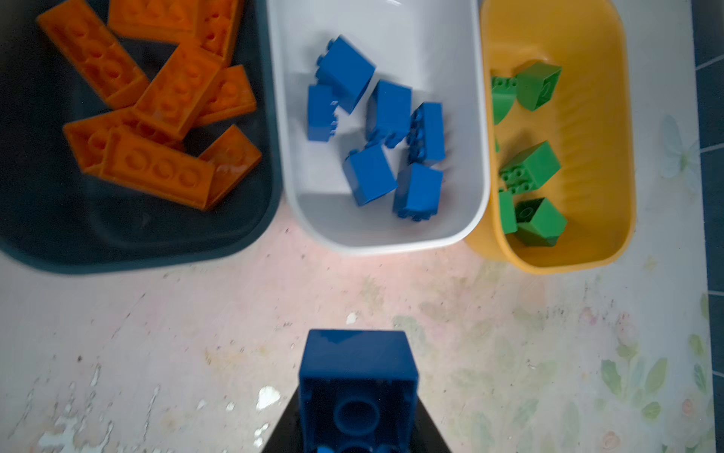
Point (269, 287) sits 231 mm from the camera.
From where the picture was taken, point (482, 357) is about 288 mm away.
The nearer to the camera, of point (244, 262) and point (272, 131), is point (272, 131).
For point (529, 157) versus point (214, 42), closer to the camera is point (214, 42).
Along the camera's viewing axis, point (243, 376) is 226 mm out.
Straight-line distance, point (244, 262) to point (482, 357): 273 mm.
